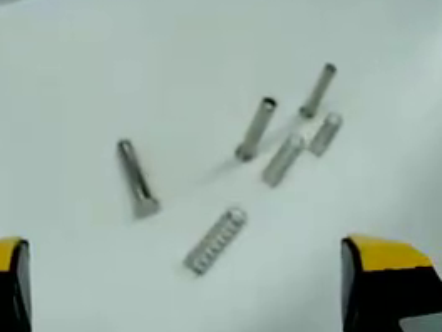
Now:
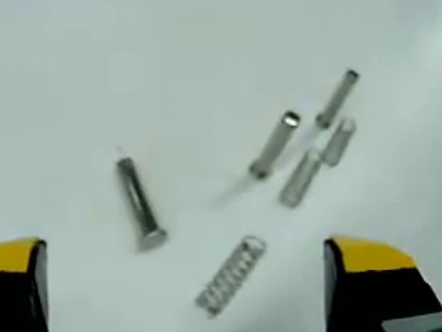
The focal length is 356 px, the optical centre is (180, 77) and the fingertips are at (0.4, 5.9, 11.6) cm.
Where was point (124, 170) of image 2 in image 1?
[123, 150]
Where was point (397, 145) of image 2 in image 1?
[382, 137]
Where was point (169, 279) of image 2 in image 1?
[160, 244]
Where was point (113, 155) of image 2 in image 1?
[113, 139]
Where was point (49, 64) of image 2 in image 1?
[57, 62]
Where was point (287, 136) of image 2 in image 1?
[266, 120]
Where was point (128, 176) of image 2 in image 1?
[126, 155]
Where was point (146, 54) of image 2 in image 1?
[145, 53]
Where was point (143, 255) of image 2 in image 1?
[138, 223]
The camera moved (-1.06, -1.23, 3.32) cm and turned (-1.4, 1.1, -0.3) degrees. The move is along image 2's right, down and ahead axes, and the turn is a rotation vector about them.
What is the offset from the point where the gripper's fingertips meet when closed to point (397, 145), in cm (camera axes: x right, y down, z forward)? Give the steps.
In image 1: (382, 137)
Lens distortion: too large to triangulate
Depth by eye ≈ 29.1 cm
Right of the camera ≈ 20.8 cm
Down from the camera ≈ 6.5 cm
From the fingertips = (right, down, depth) - fingertips = (20.8, 6.5, 29.1) - (0.4, 5.9, 11.6) = (20.4, 0.6, 17.5) cm
Between the fingers? no
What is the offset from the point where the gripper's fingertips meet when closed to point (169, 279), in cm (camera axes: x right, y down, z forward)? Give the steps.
In image 1: (160, 244)
Lens distortion: too large to triangulate
Depth by eye ≈ 17.3 cm
Right of the camera ≈ -0.6 cm
Down from the camera ≈ 11.1 cm
From the fingertips = (right, down, depth) - fingertips = (-0.6, 11.1, 17.3) - (0.4, 5.9, 11.6) = (-1.0, 5.2, 5.7) cm
Between the fingers? no
